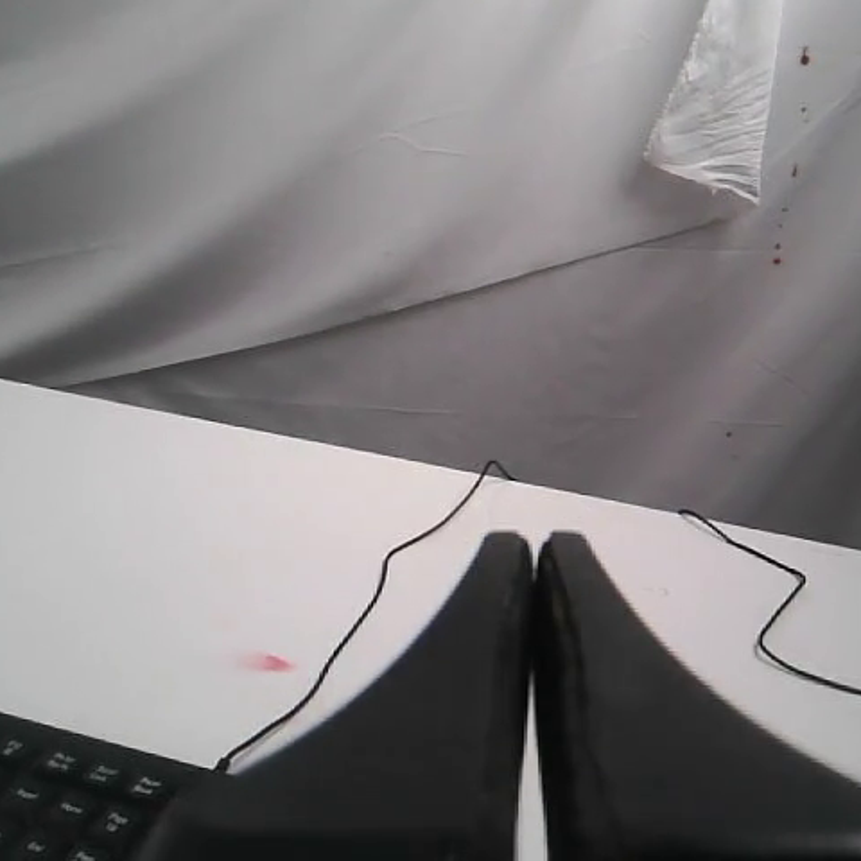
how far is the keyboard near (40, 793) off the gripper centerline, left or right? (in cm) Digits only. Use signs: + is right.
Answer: -18.5
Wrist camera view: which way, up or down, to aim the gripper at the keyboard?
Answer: down
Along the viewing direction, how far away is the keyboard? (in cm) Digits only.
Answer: 34.2
